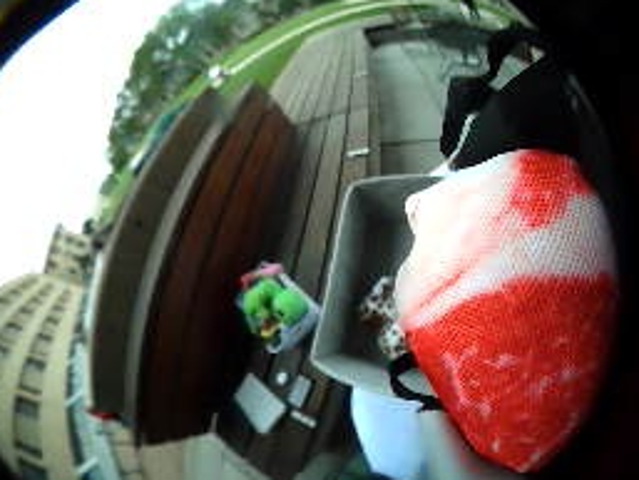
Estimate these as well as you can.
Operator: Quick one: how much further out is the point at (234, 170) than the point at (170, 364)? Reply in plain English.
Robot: About 356 mm.
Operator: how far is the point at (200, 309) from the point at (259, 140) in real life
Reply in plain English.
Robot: My estimate is 1059 mm.
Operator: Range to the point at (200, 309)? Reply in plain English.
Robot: The point at (200, 309) sits about 747 mm away.
